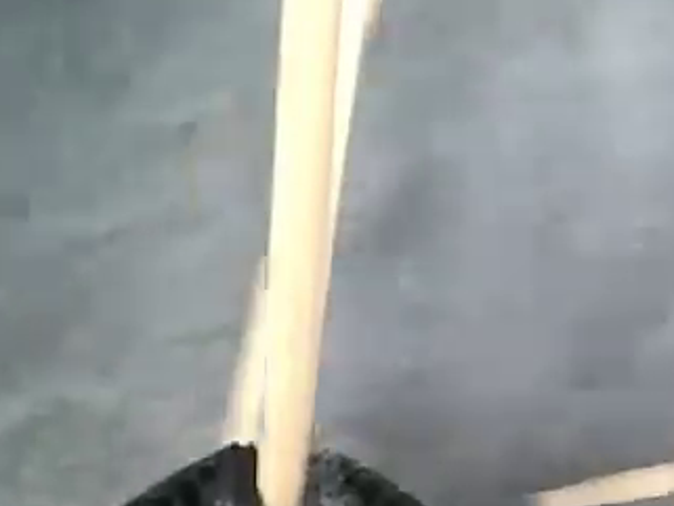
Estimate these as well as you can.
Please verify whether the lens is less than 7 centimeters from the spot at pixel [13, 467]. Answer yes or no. No
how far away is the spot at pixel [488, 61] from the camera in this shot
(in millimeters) Around 175 millimeters.
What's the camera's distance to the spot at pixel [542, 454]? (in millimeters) Depth: 188 millimeters.
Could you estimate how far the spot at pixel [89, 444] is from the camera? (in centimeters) It's about 17.0 centimeters away.
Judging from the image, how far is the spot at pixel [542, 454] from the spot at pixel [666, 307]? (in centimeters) Somewhere around 3.9 centimeters.
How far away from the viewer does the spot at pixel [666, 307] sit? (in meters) Around 0.189 meters.
